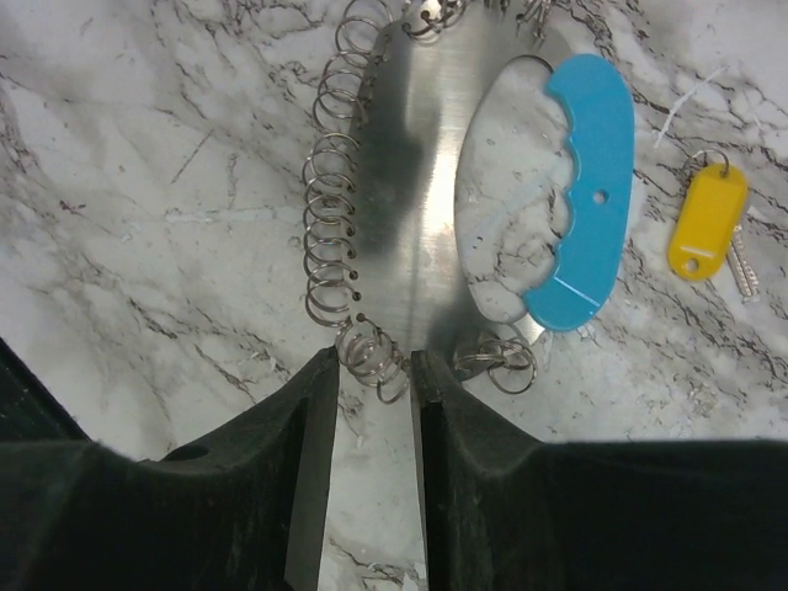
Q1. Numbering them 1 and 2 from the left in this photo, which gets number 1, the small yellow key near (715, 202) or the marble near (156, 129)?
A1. the marble

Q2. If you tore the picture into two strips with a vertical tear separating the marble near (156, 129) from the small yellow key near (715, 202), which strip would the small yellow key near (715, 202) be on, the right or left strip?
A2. right

